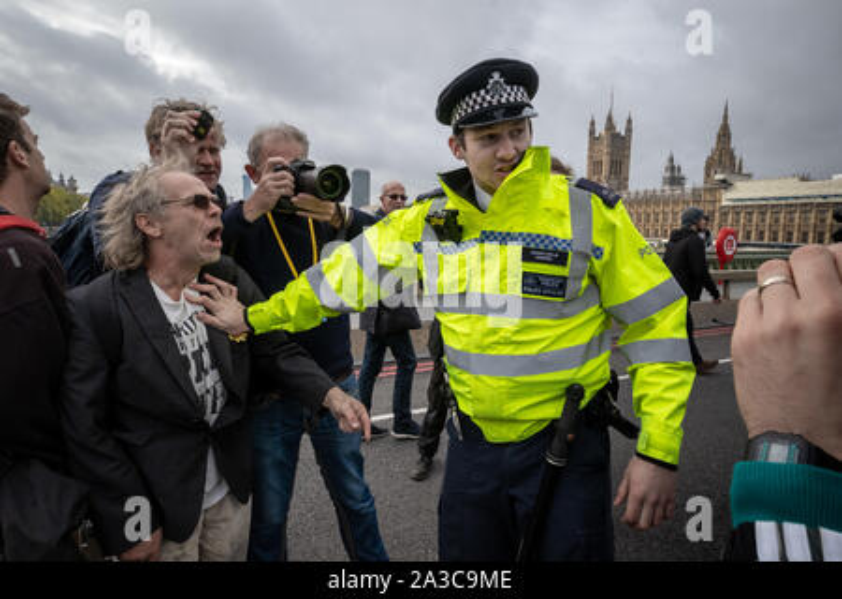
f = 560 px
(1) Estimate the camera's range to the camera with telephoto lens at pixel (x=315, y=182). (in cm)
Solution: ~157.6 centimeters
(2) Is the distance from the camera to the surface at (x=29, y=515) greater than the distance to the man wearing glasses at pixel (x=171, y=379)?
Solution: no
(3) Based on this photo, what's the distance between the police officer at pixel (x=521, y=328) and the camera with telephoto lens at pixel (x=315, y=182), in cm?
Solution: ~71.7 centimeters
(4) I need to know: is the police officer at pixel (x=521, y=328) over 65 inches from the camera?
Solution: no
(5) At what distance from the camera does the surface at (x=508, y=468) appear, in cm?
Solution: ~132.6 centimeters
